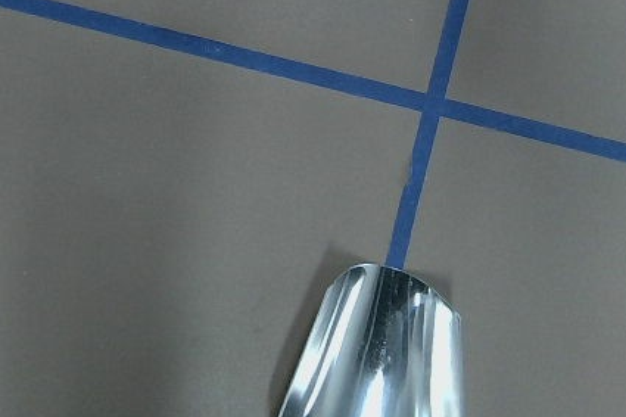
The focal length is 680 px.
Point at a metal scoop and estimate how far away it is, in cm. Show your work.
Pixel: (370, 416)
Endpoints: (293, 377), (461, 377)
Span in pixels = 461 - 293 = 168 px
True span ≈ 8.6 cm
Depth = focal length × true span / span in pixels = 680 × 8.6 / 168 = 34.8 cm
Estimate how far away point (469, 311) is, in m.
0.362
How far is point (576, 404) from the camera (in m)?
0.363
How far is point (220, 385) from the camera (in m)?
0.356
